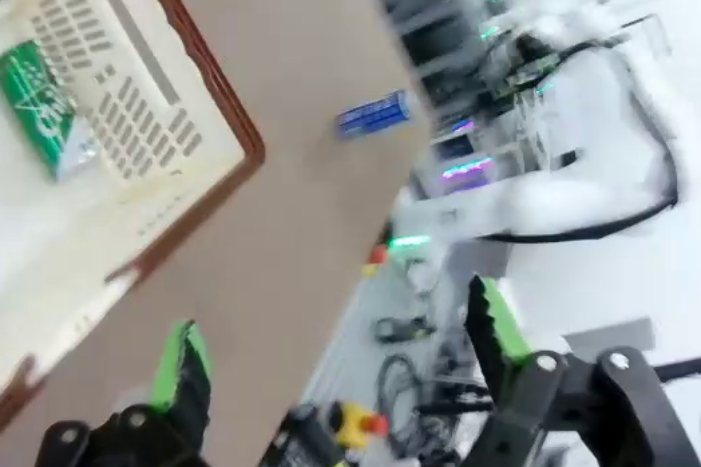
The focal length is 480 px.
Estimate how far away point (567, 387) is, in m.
0.08
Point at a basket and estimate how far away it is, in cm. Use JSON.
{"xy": [3, 262], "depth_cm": 36.2}
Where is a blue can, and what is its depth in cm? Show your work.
Pixel: (372, 117)
Endpoints: (339, 129), (407, 104)
Span in pixels = √((407 − 339)² + (129 − 104)²) = 72 px
Actual span ≈ 12.4 cm
Distance = focal length × actual span / span in pixels = 480 × 12.4 / 72 = 82.7 cm
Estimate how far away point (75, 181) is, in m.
0.44
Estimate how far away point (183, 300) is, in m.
0.51
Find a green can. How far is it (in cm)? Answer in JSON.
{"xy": [56, 130], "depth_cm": 38.8}
